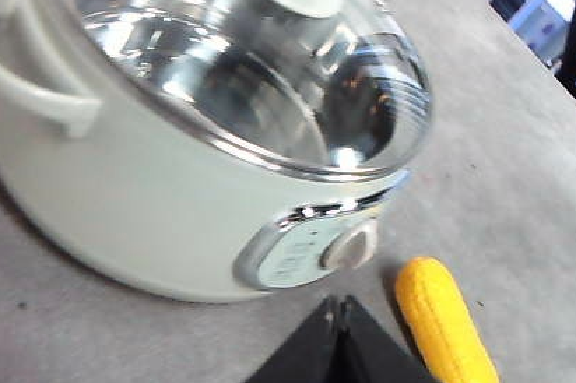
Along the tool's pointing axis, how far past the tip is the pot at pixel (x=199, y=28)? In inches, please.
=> 13.9
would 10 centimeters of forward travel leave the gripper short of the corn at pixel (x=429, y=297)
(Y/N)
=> Y.
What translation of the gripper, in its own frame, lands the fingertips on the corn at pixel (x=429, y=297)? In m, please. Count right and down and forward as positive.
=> (0.065, 0.160, 0.284)
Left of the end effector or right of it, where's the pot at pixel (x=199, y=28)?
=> left
